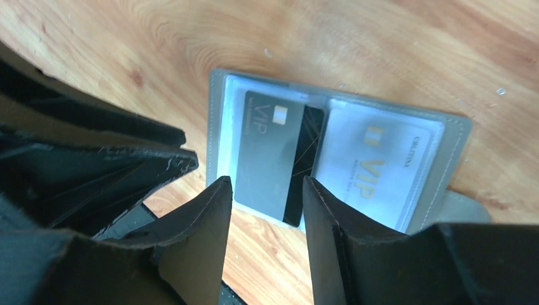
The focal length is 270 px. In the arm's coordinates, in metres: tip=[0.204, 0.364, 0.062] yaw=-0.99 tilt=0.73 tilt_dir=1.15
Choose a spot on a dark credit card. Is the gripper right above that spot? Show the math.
Dark credit card: pixel (270, 152)
Going straight down, the gripper lands at: (283, 163)
Error right in the picture: about -0.009 m
Error up in the picture: about 0.006 m
Picture right, in the arm's axes = (cos(yaw), sin(yaw)) = (cos(-0.99), sin(-0.99)) = (0.549, -0.836)
Picture up, in the arm's axes = (-sin(yaw), cos(yaw)) = (0.836, 0.549)
Move = error right * picture right + error up * picture up = -0.009 * (0.549, -0.836) + 0.006 * (0.836, 0.549) = (0.000, 0.011) m
New position = tip + move = (0.204, 0.364) + (0.000, 0.011) = (0.204, 0.375) m
Distance to move = sqrt(0.000^2 + 0.011^2) = 0.011 m
Lined up (within 0.02 m)? 0.011 < 0.02, so yes
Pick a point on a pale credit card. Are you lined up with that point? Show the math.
Pale credit card: pixel (375, 166)
Going straight down, the gripper lands at: (283, 163)
Error right in the picture: about 0.057 m
Error up in the picture: about 0.005 m
Picture right, in the arm's axes = (cos(yaw), sin(yaw)) = (cos(-0.99), sin(-0.99)) = (0.549, -0.836)
Picture up, in the arm's axes = (-sin(yaw), cos(yaw)) = (0.836, 0.549)
Move = error right * picture right + error up * picture up = 0.057 * (0.549, -0.836) + 0.005 * (0.836, 0.549) = (0.035, -0.045) m
New position = tip + move = (0.204, 0.364) + (0.035, -0.045) = (0.239, 0.319) m
Distance to move = sqrt(0.035^2 + (-0.045)^2) = 0.057 m
Lined up (within 0.02 m)? 0.057 >= 0.02, so no
